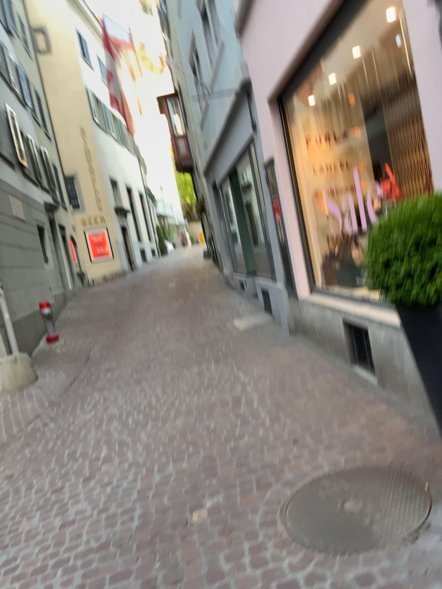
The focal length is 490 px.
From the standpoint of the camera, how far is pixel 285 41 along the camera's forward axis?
13.3ft

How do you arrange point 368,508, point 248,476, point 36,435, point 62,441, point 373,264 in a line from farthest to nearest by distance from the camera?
point 36,435 → point 62,441 → point 248,476 → point 368,508 → point 373,264

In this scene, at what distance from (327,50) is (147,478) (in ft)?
11.3

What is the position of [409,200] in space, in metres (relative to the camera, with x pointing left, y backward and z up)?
(-0.71, -1.84, 0.33)

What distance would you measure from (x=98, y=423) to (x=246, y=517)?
8.32ft

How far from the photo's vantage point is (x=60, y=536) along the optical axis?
281 cm

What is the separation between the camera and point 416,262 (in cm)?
174

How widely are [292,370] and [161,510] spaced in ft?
7.06

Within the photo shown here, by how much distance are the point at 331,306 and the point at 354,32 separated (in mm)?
2207

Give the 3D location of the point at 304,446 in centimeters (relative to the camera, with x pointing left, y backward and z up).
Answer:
(-52, -307, -99)

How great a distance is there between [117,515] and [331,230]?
9.82 feet

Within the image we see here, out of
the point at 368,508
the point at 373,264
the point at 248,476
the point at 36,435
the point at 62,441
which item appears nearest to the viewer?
the point at 373,264

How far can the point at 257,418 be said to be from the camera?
370 centimetres

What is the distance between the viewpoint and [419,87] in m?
2.31

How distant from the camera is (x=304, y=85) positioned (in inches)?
178

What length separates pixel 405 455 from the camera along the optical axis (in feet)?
8.73

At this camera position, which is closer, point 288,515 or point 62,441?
point 288,515

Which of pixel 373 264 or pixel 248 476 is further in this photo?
pixel 248 476

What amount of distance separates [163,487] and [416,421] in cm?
160

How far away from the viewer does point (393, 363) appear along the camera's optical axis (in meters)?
3.28

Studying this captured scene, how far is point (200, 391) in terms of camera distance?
4.71m

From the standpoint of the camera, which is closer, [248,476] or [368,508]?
[368,508]

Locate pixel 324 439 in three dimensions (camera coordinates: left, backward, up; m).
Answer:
(-0.66, -3.09, -0.95)
